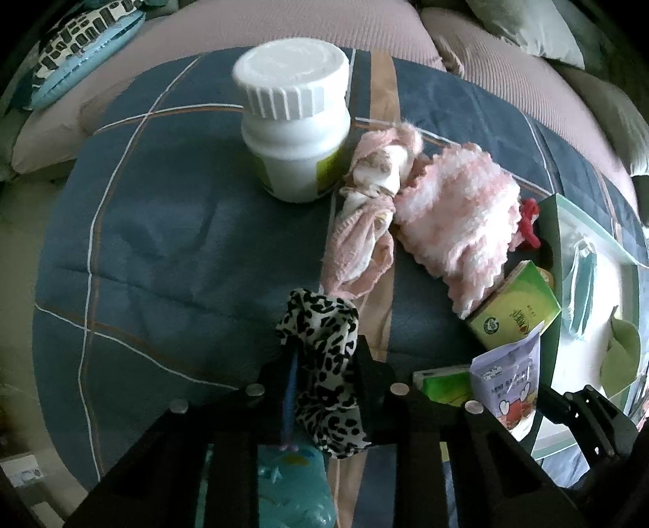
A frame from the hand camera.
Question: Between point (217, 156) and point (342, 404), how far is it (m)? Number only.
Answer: 0.180

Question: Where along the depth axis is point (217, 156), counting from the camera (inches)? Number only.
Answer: 6.2

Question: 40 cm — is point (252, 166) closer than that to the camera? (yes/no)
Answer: Yes.

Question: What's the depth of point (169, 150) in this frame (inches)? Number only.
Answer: 6.2

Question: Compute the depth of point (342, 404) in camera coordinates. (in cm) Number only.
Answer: 10.0

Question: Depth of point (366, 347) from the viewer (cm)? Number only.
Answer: 10.9

